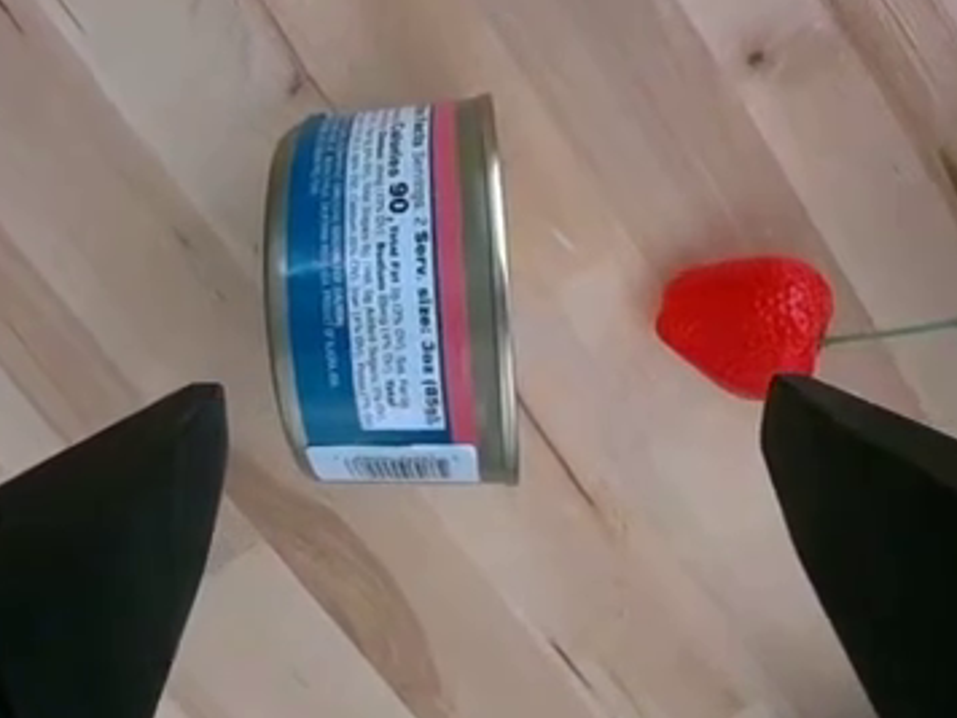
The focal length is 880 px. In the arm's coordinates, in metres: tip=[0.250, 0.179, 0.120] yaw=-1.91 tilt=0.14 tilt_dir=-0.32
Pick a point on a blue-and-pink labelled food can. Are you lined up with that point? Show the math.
Blue-and-pink labelled food can: at (388, 262)
Spot straight below the gripper: (494, 325)
Error right in the image ≈ -0.019 m
Error up in the image ≈ 0.010 m
Image right, in the arm's axes = (cos(yaw), sin(yaw)) = (cos(-1.91), sin(-1.91)) = (-0.333, -0.943)
Image up, in the arm's axes = (-sin(yaw), cos(yaw)) = (0.943, -0.333)
Move = error right × image right + error up × image up = -0.019 × (-0.333, -0.943) + 0.010 × (0.943, -0.333) = (0.016, 0.015) m
Goal = tip + move = (0.250, 0.179) + (0.016, 0.015) = (0.266, 0.194) m
Length of the move = √(0.016² + 0.015²) = 0.022 m
Lined up (within 0.02 m)? 0.022 ≥ 0.02, so no
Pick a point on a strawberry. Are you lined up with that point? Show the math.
Strawberry: at (745, 310)
Spot straight below the gripper: (494, 325)
Error right in the image ≈ 0.066 m
Error up in the image ≈ -0.012 m
Image right, in the arm's axes = (cos(yaw), sin(yaw)) = (cos(-1.91), sin(-1.91)) = (-0.333, -0.943)
Image up, in the arm's axes = (-sin(yaw), cos(yaw)) = (0.943, -0.333)
Move = error right × image right + error up × image up = 0.066 × (-0.333, -0.943) + (-0.012) × (0.943, -0.333) = (-0.033, -0.058) m
Goal = tip + move = (0.250, 0.179) + (-0.033, -0.058) = (0.217, 0.121) m
Length of the move = √((-0.033)² + (-0.058)²) = 0.067 m
Lined up (within 0.02 m)? 0.067 ≥ 0.02, so no
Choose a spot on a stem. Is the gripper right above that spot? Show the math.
Stem: at (950, 324)
Spot straight below the gripper: (494, 325)
Error right in the image ≈ 0.135 m
Error up in the image ≈ -0.023 m
Image right, in the arm's axes = (cos(yaw), sin(yaw)) = (cos(-1.91), sin(-1.91)) = (-0.333, -0.943)
Image up, in the arm's axes = (-sin(yaw), cos(yaw)) = (0.943, -0.333)
Move = error right × image right + error up × image up = 0.135 × (-0.333, -0.943) + (-0.023) × (0.943, -0.333) = (-0.067, -0.120) m
Goal = tip + move = (0.250, 0.179) + (-0.067, -0.120) = (0.183, 0.059) m
Length of the move = √((-0.067)² + (-0.120)²) = 0.137 m
Lined up (within 0.02 m)? 0.137 ≥ 0.02, so no
